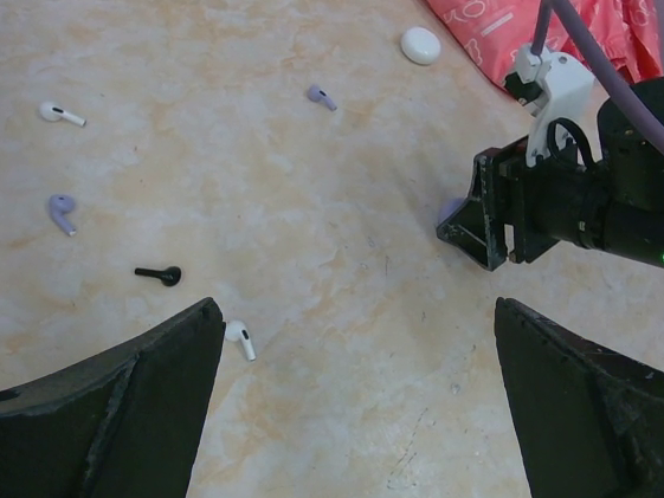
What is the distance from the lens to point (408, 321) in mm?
397

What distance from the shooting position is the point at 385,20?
564 millimetres

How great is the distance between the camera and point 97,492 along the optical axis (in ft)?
0.266

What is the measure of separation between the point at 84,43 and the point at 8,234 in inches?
7.71

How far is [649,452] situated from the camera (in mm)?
67

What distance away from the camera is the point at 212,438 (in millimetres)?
317

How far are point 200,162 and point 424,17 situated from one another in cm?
37.2

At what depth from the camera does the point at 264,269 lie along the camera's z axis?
0.380 m

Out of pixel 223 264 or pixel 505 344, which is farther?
pixel 223 264

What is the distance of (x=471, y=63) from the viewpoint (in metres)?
0.578

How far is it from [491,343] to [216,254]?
0.830ft

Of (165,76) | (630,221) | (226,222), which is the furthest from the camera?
(165,76)

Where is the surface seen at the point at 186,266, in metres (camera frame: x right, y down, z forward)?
(-0.112, 0.014, 0.363)

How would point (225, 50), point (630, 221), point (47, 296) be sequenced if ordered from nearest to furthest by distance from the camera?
1. point (630, 221)
2. point (47, 296)
3. point (225, 50)

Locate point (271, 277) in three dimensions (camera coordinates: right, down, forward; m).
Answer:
(-0.049, 0.023, 0.379)

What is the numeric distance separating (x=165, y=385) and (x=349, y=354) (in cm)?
27.3

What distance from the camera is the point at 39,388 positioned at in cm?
8.3

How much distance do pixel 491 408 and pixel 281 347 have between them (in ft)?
0.612

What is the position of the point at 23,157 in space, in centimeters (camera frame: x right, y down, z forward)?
(-23.6, -7.0, 36.4)

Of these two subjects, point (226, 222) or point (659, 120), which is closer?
point (659, 120)

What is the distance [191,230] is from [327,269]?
115 mm

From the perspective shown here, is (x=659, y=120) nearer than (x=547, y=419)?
No

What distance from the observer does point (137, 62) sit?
0.432 m
